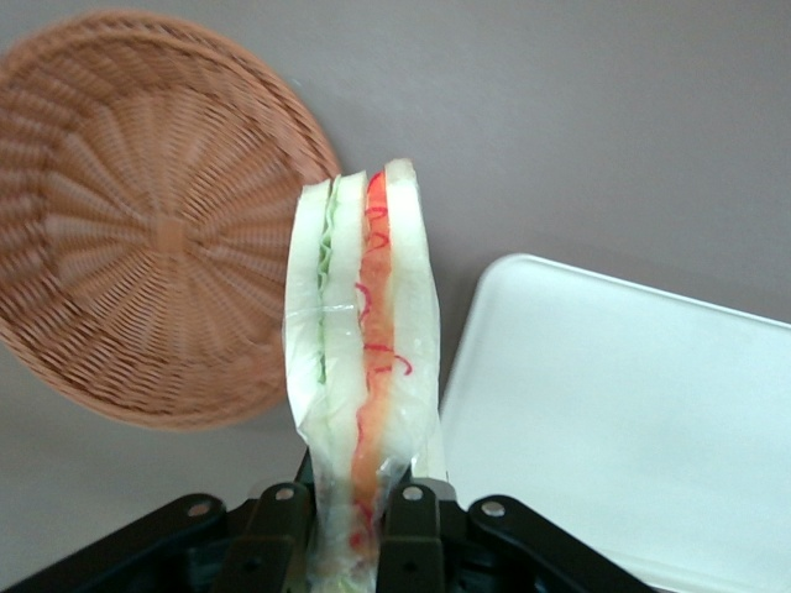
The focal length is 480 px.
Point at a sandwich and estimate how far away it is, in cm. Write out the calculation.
Position in the image: (361, 358)
Endpoints: (287, 381), (438, 373)
Size in the image = √((438 − 287)² + (381 − 373)²) = 151 px
Physical size ≈ 4.4 cm
Distance = focal length × physical size / size in the image = 480 × 4.4 / 151 = 14.0 cm
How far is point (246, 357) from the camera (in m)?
0.395
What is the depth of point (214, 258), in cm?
37.8
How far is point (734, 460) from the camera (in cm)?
41.7
